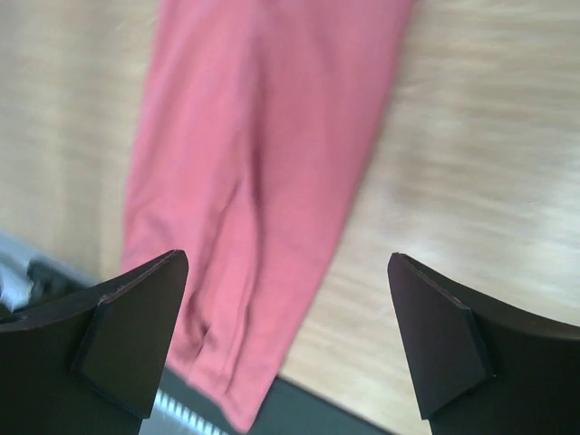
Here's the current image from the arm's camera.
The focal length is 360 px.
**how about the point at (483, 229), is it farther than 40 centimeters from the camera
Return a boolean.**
false

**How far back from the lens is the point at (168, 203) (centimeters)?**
It's about 36.8 centimeters away.

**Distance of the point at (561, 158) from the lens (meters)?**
The depth is 0.219 meters.

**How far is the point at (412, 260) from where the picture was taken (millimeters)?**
Close to 130 millimeters.

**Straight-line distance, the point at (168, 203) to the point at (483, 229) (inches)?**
~11.4 inches

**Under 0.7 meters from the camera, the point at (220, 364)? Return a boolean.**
true

